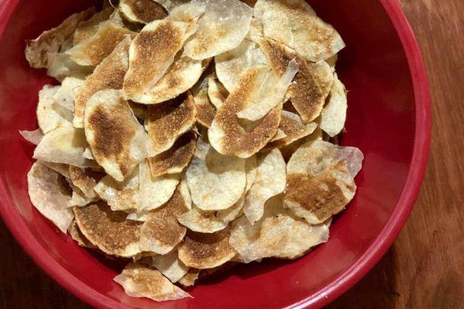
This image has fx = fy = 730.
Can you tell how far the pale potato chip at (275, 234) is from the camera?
410 mm
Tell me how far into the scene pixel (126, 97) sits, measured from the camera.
398 mm
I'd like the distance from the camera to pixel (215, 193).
400 mm
